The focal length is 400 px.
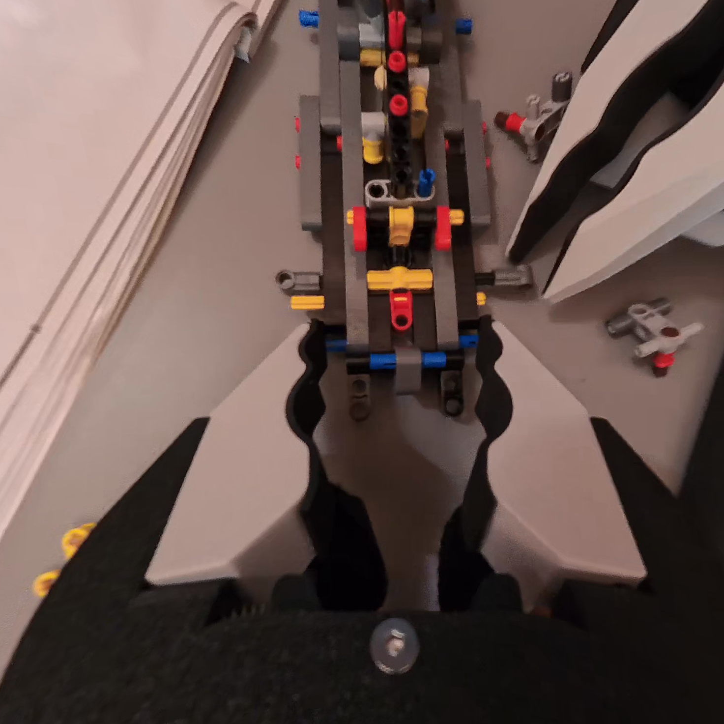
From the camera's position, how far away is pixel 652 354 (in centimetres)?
15.3

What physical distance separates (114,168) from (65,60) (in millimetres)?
43

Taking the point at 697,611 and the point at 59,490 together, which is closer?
the point at 697,611

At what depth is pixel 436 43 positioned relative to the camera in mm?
154

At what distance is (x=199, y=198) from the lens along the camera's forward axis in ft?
0.536

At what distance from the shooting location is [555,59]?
17.5 cm

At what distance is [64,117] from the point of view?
0.519ft

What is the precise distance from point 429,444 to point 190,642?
0.107 metres

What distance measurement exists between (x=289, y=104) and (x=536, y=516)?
7.05 inches

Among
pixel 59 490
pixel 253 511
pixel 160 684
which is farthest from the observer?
pixel 59 490

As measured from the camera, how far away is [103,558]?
67 mm

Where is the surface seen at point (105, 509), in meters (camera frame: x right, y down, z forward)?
(-0.086, 0.051, 0.144)

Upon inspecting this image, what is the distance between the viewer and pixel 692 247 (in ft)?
0.528

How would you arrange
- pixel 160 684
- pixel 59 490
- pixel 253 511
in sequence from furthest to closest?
1. pixel 59 490
2. pixel 253 511
3. pixel 160 684

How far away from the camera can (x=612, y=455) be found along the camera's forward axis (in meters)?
0.077

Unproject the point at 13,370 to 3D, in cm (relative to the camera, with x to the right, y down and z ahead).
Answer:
(-11.8, 0.3, 15.1)

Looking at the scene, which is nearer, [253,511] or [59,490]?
[253,511]

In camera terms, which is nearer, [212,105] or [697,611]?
[697,611]

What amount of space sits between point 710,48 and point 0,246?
0.242 metres

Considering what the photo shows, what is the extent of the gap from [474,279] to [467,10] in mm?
132

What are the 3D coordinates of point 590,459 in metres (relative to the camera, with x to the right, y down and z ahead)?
(0.048, 0.020, 0.077)

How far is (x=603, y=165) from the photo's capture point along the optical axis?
13.7cm

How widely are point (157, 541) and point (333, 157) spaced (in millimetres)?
140
